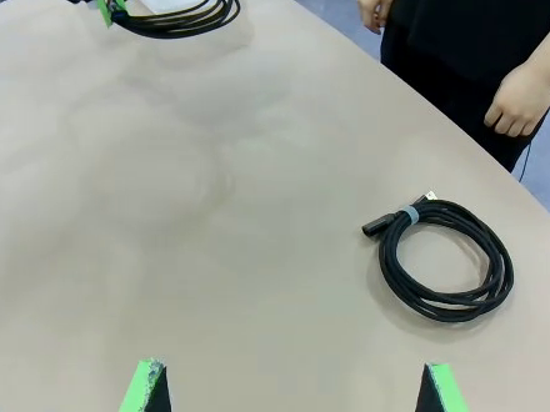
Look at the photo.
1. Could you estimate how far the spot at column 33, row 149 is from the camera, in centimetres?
It's about 51.4 cm away.
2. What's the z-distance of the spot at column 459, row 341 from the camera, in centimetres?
Looks like 36.9 cm.
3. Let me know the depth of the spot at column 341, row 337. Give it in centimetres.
Somewhere near 37.2 cm.
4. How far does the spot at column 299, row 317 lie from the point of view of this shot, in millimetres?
It's 384 mm away.
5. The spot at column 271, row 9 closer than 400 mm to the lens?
No
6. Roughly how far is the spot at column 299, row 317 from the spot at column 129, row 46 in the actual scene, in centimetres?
50.5 cm or so.
